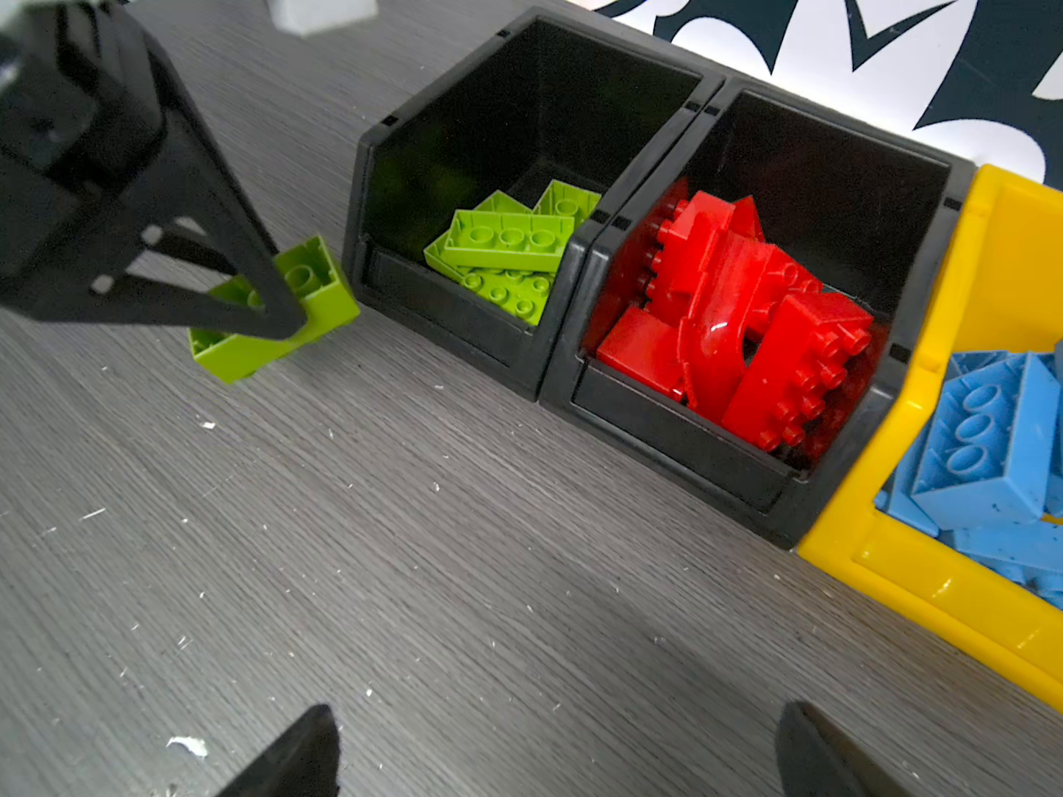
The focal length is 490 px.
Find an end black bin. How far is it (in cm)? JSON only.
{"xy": [861, 194], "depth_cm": 24.6}
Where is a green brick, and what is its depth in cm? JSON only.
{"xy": [493, 240], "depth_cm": 24.9}
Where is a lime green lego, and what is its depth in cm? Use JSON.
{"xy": [234, 356], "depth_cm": 20.3}
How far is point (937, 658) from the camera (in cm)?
20.0
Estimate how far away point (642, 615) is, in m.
0.21
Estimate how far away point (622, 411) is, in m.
0.20
